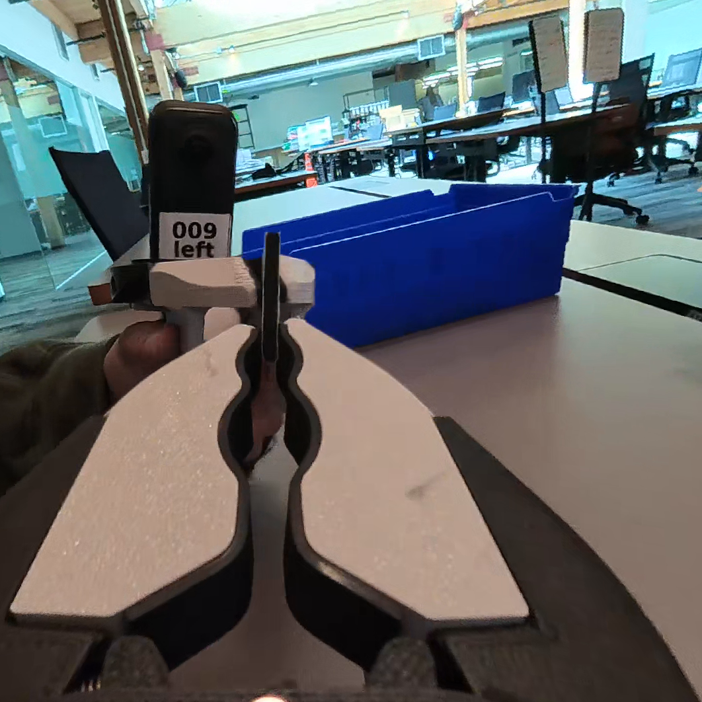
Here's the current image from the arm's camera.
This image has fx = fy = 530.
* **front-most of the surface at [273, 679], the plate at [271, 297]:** The plate at [271, 297]
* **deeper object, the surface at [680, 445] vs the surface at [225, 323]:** The surface at [680, 445]
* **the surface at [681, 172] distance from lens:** 5452 millimeters
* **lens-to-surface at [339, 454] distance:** 88 millimeters
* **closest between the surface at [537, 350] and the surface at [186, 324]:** The surface at [186, 324]
